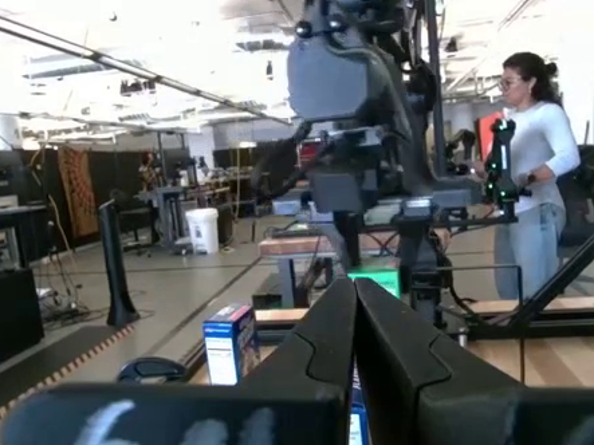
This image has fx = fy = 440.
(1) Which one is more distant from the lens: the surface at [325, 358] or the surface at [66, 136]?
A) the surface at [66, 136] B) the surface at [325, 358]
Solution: A)
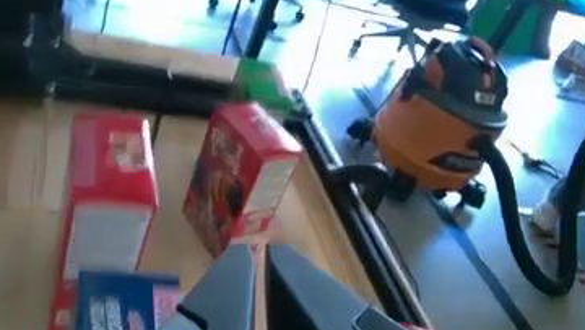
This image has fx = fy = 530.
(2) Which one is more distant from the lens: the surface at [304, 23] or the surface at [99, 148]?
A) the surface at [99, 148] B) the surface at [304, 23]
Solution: B)
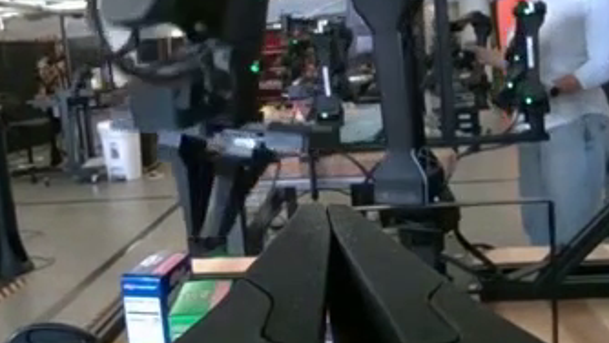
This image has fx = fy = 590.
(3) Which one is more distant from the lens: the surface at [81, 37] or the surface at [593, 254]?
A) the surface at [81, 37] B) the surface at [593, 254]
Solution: A)
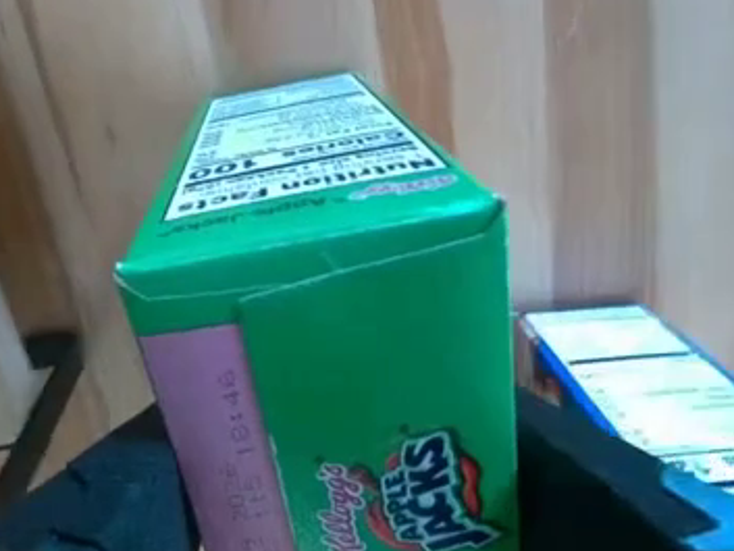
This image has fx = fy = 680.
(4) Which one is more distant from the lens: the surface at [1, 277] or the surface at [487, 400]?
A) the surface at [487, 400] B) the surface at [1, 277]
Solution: B)
